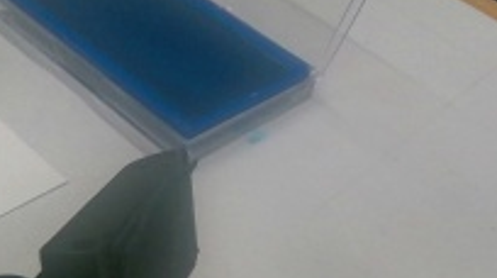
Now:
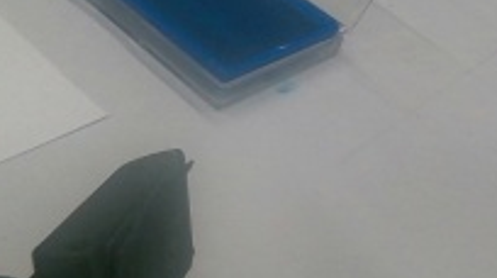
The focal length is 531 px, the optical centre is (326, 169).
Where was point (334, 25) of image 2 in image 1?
[305, 68]
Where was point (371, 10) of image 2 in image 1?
[347, 48]
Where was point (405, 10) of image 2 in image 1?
[382, 45]
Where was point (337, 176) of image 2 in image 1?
[310, 229]
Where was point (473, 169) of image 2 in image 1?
[455, 210]
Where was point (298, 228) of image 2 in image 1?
out of view
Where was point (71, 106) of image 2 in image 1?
[30, 173]
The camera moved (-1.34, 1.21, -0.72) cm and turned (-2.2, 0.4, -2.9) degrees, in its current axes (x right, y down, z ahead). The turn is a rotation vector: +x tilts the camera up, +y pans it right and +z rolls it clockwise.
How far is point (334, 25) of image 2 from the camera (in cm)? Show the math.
Match in image 1: (305, 68)
Lens distortion: small
With the camera's turn undone = (305, 68) rotated by (2.2, -0.4, 2.9) degrees = (307, 46)
Parallax in x = 307 − 334 = -27 px
Pixels from centre = 307 − 326 = -19 px
Depth = (focal length × move right − pixels from centre × move ahead) / parallax = (531 × (-1.34) − (-19) × (-0.72)) / (-27) = (-711.54 − 13.68) / (-27) = -725.22 / (-27) = 26.9 cm
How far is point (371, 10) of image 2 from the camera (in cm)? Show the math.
Match in image 1: (347, 48)
Lens distortion: small
With the camera's turn undone = (347, 48) rotated by (2.2, -0.4, 2.9) degrees = (350, 28)
Parallax in x = 350 − 371 = -21 px
Pixels from centre = 350 − 326 = 24 px
Depth = (focal length × move right − pixels from centre × move ahead) / parallax = (531 × (-1.34) − 24 × (-0.72)) / (-21) = (-711.54 − (-17.28)) / (-21) = -694.26 / (-21) = 33.1 cm
